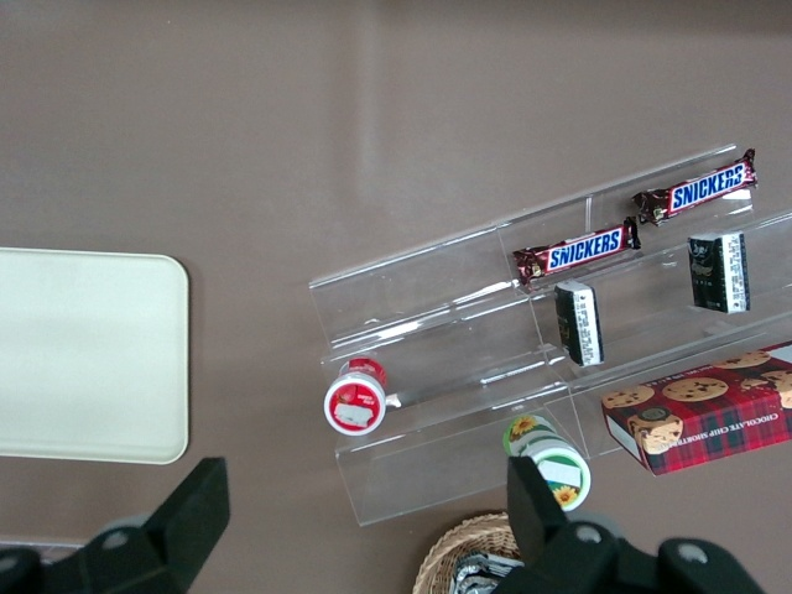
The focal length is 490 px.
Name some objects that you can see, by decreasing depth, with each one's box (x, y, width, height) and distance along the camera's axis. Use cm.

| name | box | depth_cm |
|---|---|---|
| round wicker basket | [412, 512, 108, 82] | 60.1 |
| clear plastic tiered rack | [309, 145, 483, 380] | 58.7 |
| Snickers candy bar | [512, 217, 129, 68] | 50.6 |
| small black box | [556, 281, 48, 85] | 43.8 |
| white red-capped bottle | [324, 358, 62, 78] | 43.5 |
| small black box | [688, 231, 62, 82] | 43.0 |

